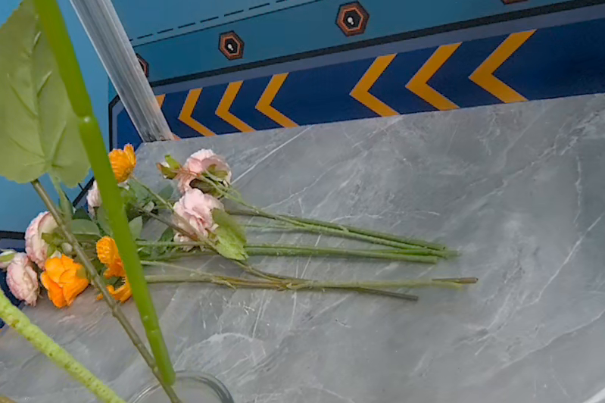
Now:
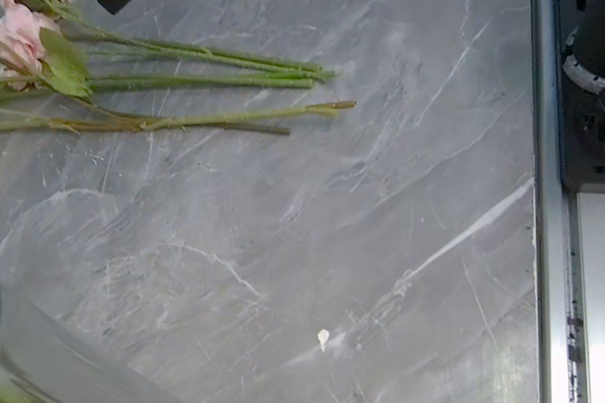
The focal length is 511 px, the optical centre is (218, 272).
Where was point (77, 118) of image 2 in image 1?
[233, 276]
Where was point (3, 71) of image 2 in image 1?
[177, 237]
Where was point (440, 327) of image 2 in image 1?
out of view
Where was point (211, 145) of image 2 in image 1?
[347, 305]
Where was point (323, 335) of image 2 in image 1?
out of view
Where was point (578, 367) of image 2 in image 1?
out of view
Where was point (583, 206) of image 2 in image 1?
out of view
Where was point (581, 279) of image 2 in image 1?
out of view
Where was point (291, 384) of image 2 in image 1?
out of view
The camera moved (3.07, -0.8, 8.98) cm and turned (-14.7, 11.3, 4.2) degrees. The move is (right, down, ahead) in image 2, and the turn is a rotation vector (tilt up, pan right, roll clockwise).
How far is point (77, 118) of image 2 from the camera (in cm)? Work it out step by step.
Same point in image 1: (233, 276)
Lens distortion: small, but non-square pixels can throw off triangulation
Depth ≈ 49.2 cm
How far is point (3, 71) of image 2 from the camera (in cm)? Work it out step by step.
Same point in image 1: (177, 237)
Lens distortion: small, but non-square pixels can throw off triangulation
Depth ≈ 51.7 cm
